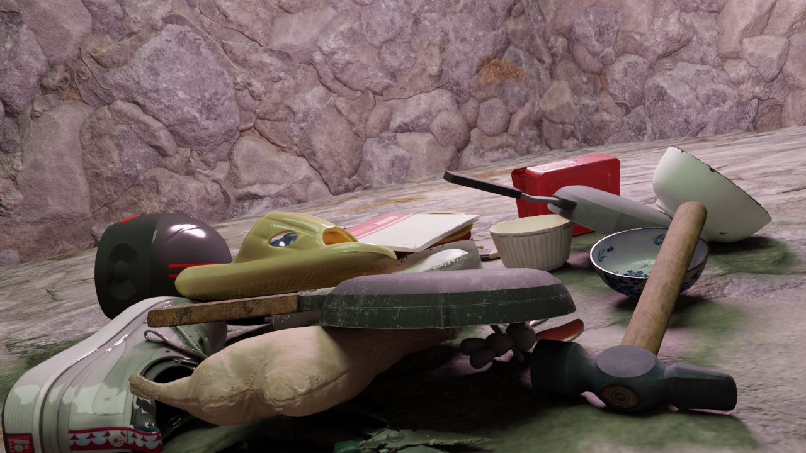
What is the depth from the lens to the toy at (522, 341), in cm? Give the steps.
Edge pixels: (460, 351), (584, 329)
Physical size parallel to the image plane ≈ 11.3 cm
Size in the image = √((584 - 460)² + (351 - 329)²) = 126 px
Focal length ≈ 580 px
Depth = focal length · physical size / size in the image = 580 · 11.3 / 126 = 52.0 cm
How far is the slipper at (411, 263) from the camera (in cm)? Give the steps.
Edge pixels: (270, 321), (478, 250)
Physical size parallel to the image plane ≈ 24.9 cm
Size in the image = √((478 - 270)² + (321 - 250)²) = 220 px
Depth = focal length · physical size / size in the image = 580 · 24.9 / 220 = 65.6 cm
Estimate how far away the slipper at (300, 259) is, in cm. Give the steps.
Edge pixels: (174, 282), (397, 257)
Physical size parallel to the image plane ≈ 23.6 cm
Size in the image = √((397 - 174)² + (282 - 257)²) = 224 px
Depth = focal length · physical size / size in the image = 580 · 23.6 / 224 = 61.1 cm
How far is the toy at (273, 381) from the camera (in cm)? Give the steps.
Edge pixels: (130, 381), (457, 336)
Physical size parallel to the image plane ≈ 28.7 cm
Size in the image = √((457 - 130)² + (381 - 336)²) = 330 px
Depth = focal length · physical size / size in the image = 580 · 28.7 / 330 = 50.4 cm
